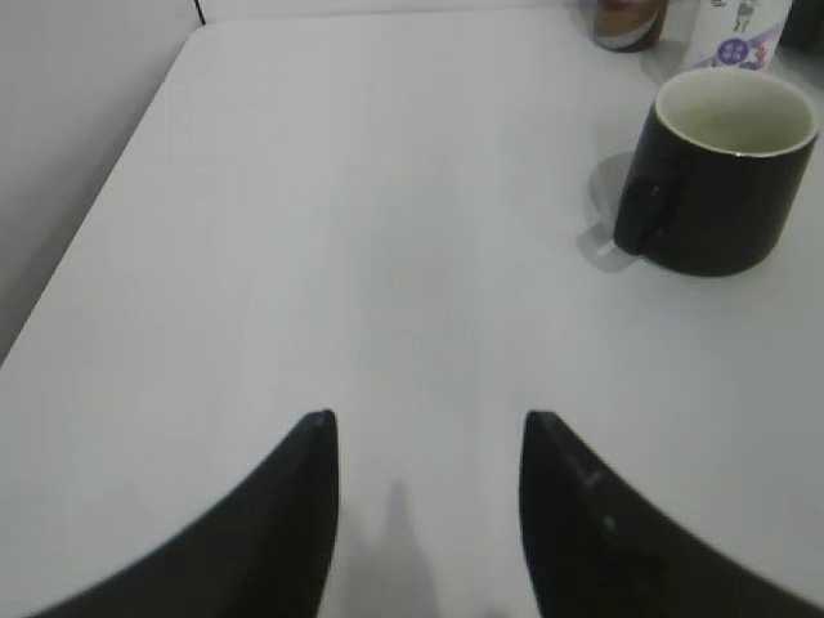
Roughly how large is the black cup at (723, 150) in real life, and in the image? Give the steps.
Real span ≈ 11.4 cm
Endpoints: (679, 270), (752, 72)
Span in the image = √((752 − 679)² + (270 − 72)²) = 211 px
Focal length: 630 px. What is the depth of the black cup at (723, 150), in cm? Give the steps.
Depth = focal length × real span ÷ span in the image = 630 × 11.4 ÷ 211 = 34.0 cm
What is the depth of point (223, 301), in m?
0.379
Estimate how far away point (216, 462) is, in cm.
30.9
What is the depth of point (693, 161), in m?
0.318
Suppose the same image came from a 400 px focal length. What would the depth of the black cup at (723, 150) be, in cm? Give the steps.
Depth = focal length × real span ÷ span in the image = 400 × 11.4 ÷ 211 = 21.6 cm
